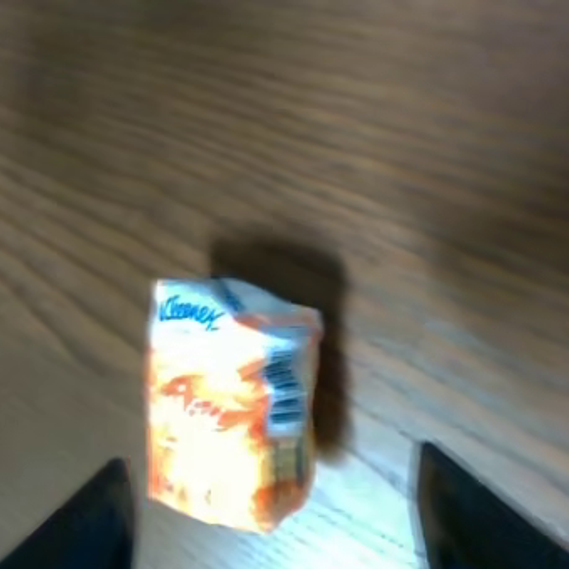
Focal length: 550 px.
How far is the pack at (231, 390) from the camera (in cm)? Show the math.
Physical span ~ 7.1 cm
Edges: (222, 524), (239, 280)
Apparent span = sqrt((239 - 222)**2 + (524 - 280)**2) = 245 px
Distance from the camera = focal length * physical span / apparent span = 550 * 7.1 / 245 = 15.9 cm
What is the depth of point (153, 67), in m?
0.22
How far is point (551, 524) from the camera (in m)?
0.15
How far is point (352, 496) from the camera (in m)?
0.18
